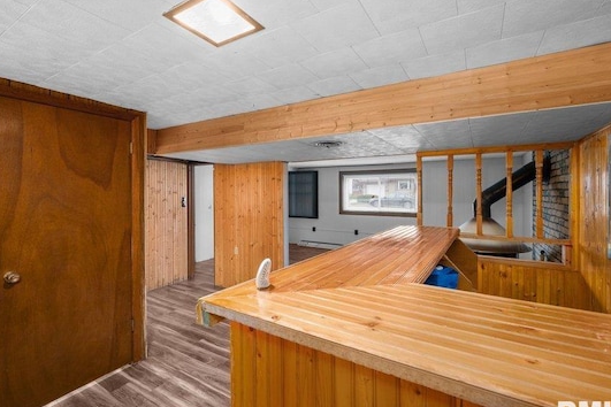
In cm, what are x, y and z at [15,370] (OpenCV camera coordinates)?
(-199, 114, 206)

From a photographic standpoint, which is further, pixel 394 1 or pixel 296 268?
pixel 296 268

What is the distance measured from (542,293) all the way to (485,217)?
4.07 feet

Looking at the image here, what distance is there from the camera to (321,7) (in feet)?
4.08

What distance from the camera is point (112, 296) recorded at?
2.59m

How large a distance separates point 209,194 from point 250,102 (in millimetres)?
4387

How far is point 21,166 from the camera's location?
201 cm

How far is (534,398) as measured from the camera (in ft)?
2.23

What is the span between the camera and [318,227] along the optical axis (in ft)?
27.7

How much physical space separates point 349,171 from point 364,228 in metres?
1.52

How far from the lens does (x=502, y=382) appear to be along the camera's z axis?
2.39 ft

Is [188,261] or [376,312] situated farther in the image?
[188,261]

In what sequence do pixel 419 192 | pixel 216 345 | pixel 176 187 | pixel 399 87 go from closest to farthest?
pixel 399 87, pixel 216 345, pixel 419 192, pixel 176 187

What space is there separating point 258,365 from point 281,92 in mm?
1856

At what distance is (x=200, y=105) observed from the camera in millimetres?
2617

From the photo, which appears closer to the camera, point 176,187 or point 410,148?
point 410,148

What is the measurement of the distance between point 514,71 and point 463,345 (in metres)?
1.73

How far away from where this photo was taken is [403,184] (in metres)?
7.47

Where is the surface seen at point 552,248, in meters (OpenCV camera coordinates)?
(3.38, 0.61, 4.22)

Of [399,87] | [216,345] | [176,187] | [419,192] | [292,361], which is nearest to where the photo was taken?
[292,361]

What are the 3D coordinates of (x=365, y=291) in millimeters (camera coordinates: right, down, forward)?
(275, 404, 1413)

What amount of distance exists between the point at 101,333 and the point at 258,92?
7.87 ft

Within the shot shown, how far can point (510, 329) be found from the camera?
3.23ft
